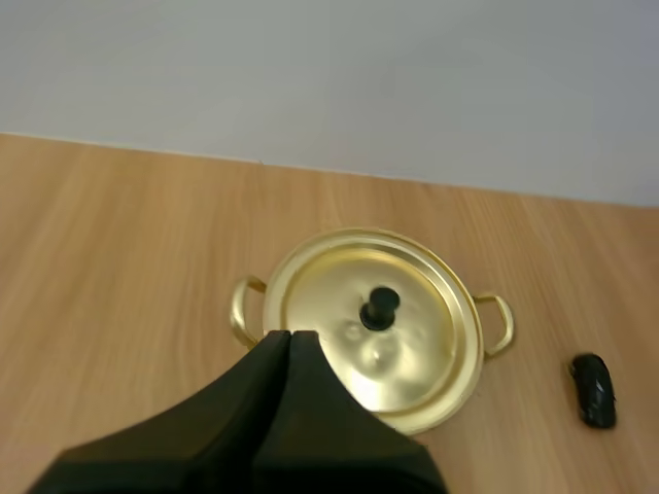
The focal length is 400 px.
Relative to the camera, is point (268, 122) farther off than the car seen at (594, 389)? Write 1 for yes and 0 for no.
1
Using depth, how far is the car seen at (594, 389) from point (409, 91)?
Roughly 33.7 centimeters
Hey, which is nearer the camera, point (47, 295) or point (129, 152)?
Point (47, 295)
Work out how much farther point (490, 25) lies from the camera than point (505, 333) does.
Roughly 5.9 centimeters
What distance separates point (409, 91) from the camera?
Roughly 41.3 centimeters
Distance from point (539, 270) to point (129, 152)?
Roughly 48.7 centimeters
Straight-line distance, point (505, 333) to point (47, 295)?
Roughly 38.0 centimeters
